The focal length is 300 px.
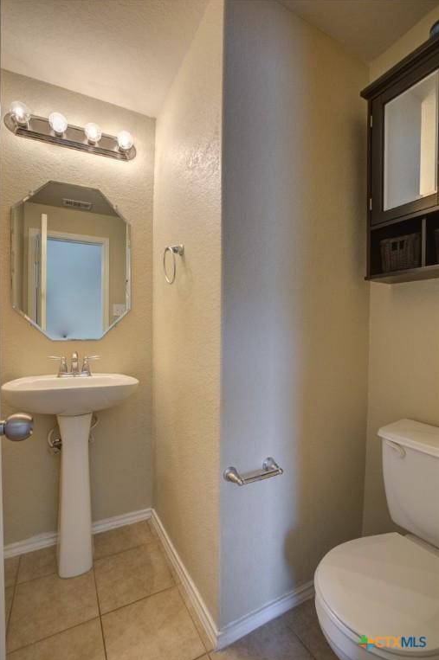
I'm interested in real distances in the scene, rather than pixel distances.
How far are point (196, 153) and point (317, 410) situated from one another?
120cm

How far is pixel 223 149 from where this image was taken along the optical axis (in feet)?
3.42

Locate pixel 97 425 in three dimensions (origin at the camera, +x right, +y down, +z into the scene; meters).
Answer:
(-0.70, 0.54, 1.71)

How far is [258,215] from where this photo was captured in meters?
1.12

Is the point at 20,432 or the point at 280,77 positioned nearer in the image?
the point at 20,432

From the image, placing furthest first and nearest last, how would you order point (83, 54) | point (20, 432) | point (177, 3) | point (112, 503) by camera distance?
point (112, 503), point (83, 54), point (177, 3), point (20, 432)

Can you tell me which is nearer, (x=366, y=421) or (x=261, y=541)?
(x=261, y=541)

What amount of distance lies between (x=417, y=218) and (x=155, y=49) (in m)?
1.35

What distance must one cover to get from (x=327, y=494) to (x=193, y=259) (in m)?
1.21

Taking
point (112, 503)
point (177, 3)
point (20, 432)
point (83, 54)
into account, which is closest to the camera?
point (20, 432)

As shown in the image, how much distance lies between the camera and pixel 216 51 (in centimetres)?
110

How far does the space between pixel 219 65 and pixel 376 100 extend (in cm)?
66

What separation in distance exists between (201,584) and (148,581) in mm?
340

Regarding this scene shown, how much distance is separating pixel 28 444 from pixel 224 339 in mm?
1266

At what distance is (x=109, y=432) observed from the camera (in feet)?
5.72

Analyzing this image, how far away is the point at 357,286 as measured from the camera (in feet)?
4.64

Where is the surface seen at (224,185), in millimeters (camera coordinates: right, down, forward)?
(18, -506, 1045)

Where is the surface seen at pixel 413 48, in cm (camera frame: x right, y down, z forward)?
(83, -120, 127)

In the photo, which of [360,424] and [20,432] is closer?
[20,432]

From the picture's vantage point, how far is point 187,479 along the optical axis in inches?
52.9

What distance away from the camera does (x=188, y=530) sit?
1.33 m

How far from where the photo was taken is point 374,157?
4.09ft

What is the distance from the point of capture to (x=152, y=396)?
6.03ft
